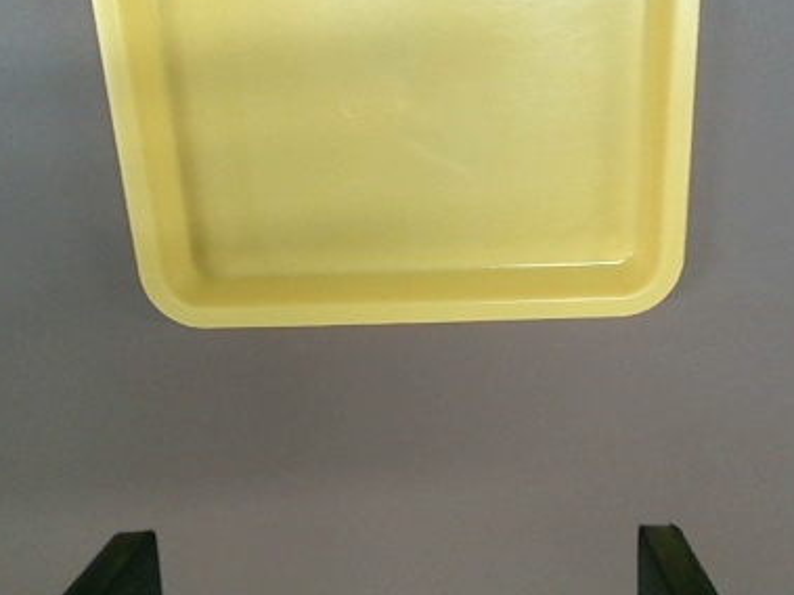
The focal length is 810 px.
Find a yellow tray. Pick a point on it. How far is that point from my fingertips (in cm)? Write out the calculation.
Where the fingertips would meet: pixel (399, 541), depth ≈ 16.4 cm
Yellow tray: pixel (403, 76), depth ≈ 48.0 cm
Ahead = object depth - fingertip depth = 48.0 - 16.4 = 31.6 cm
Right of the fingertips ≈ -1.9 cm
Down from the fingertips ≈ -16.0 cm
Total distance = √(ahead² + right² + down²) = √(31.6² + (-1.9)² + (-16.0)²) = 35.5 cm
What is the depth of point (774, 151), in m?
0.488
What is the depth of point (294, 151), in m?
0.496
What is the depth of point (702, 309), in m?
0.524
